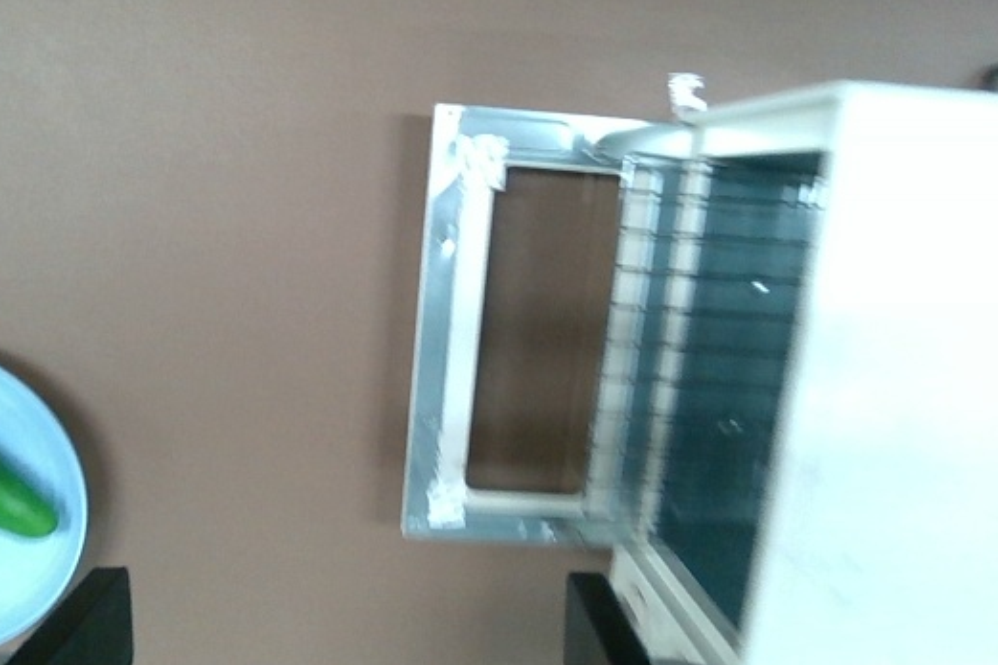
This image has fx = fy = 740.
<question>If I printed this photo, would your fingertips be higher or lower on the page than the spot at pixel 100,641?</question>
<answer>higher</answer>
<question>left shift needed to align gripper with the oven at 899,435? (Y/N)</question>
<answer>N</answer>
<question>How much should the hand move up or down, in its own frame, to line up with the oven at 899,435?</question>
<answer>down 2.5cm</answer>
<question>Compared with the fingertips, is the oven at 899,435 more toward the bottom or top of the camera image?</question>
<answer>top</answer>
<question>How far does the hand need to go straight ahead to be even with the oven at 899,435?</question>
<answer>approximately 18.5cm</answer>
